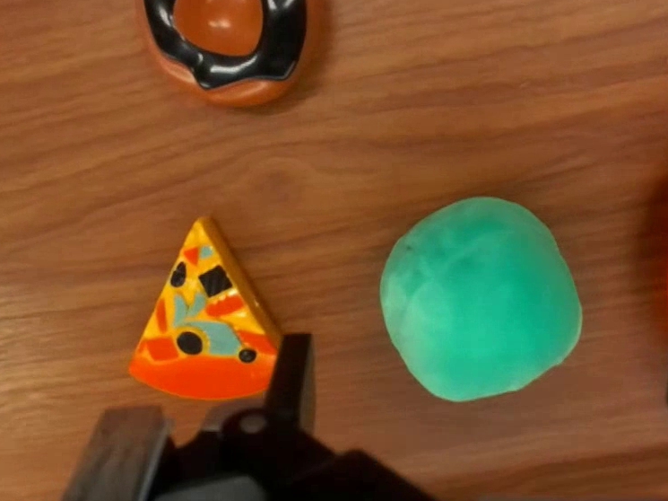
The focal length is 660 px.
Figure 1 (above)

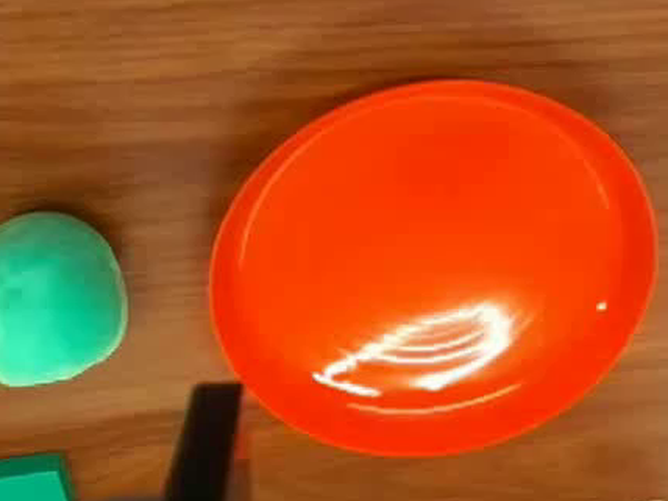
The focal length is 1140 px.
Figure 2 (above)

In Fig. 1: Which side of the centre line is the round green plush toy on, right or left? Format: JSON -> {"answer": "right"}
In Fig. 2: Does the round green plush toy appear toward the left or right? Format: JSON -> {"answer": "left"}
